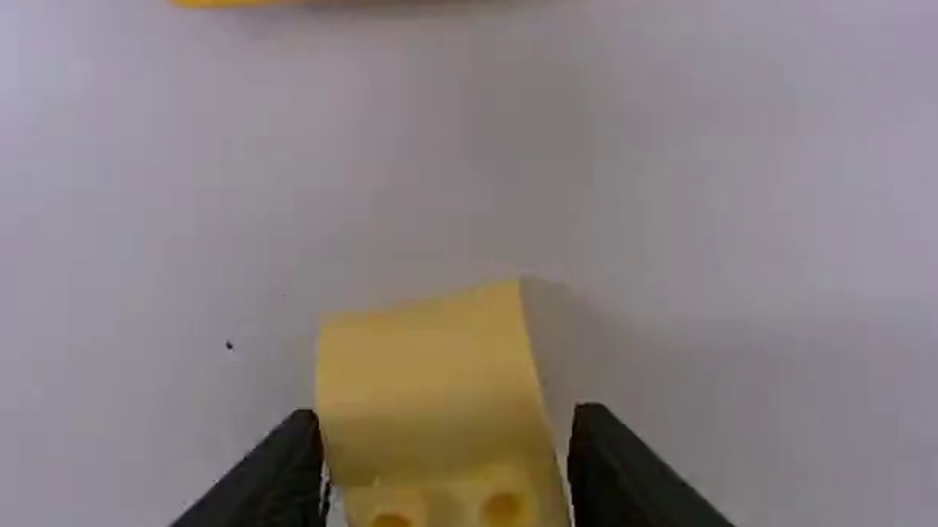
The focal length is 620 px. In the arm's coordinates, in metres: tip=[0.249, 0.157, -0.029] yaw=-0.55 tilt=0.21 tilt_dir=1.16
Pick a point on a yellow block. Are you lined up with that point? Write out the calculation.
Yellow block: pixel (429, 391)
Where the gripper would land: (450, 443)
Offset right in the image ≈ -0.002 m
Offset up in the image ≈ 0.015 m
Image right, in the arm's axes = (cos(yaw), sin(yaw)) = (cos(-0.55), sin(-0.55)) = (0.853, -0.523)
Image up, in the arm's axes = (-sin(yaw), cos(yaw)) = (0.523, 0.853)
Move = offset right × image right + offset up × image up = -0.002 × (0.853, -0.523) + 0.015 × (0.523, 0.853) = (0.006, 0.014) m
New position = tip + move = (0.249, 0.157) + (0.006, 0.014) = (0.255, 0.171) m
Length of the move = √(0.006² + 0.014²) = 0.015 m
Lined up (within 0.02 m)? 0.015 < 0.02, so yes
